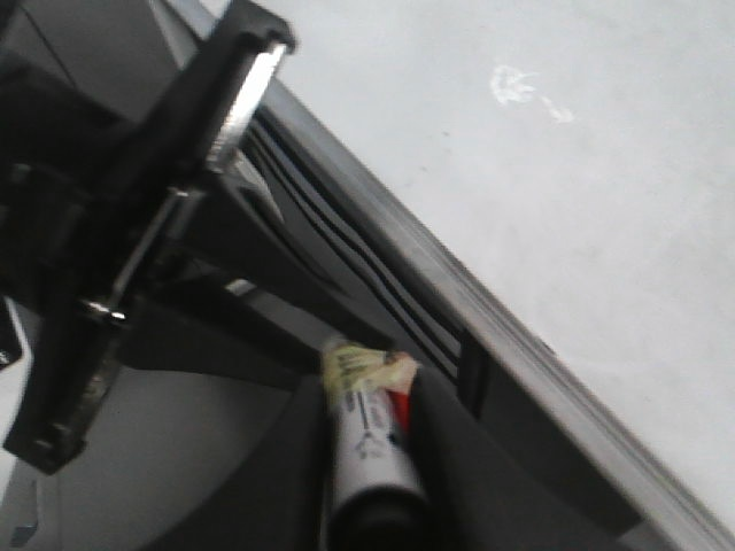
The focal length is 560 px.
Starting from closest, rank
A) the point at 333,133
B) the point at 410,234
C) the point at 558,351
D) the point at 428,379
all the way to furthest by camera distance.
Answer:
the point at 428,379 < the point at 558,351 < the point at 410,234 < the point at 333,133

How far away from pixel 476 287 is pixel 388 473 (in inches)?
6.88

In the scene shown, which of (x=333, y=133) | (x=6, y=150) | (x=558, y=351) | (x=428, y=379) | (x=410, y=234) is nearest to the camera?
(x=428, y=379)

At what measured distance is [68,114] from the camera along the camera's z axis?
0.487 feet

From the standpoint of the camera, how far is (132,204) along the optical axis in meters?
0.150

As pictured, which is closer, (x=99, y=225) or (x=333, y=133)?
(x=99, y=225)

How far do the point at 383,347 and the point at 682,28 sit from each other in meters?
0.152

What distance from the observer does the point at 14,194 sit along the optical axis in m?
0.145

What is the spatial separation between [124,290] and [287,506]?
106 mm

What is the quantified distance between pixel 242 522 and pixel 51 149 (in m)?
0.118

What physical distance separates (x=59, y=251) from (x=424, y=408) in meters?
0.107

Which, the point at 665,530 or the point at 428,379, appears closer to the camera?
the point at 428,379

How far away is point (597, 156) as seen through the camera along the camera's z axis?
216 mm

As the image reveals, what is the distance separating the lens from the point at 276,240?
15.7 centimetres

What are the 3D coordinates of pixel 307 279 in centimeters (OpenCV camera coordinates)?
(-1.8, 0.4, 15.5)

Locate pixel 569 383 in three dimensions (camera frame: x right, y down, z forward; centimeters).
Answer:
(7.8, 4.7, 22.3)

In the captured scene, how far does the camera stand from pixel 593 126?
0.217 meters

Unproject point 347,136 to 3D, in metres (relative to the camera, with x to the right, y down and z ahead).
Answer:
(-0.014, -0.070, 0.310)

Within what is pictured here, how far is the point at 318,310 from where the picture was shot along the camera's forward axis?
15.7 cm

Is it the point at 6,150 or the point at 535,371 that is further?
the point at 535,371

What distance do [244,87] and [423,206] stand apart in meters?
0.132

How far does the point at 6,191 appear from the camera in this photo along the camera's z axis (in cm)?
14.5

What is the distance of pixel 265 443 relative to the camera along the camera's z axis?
85 millimetres
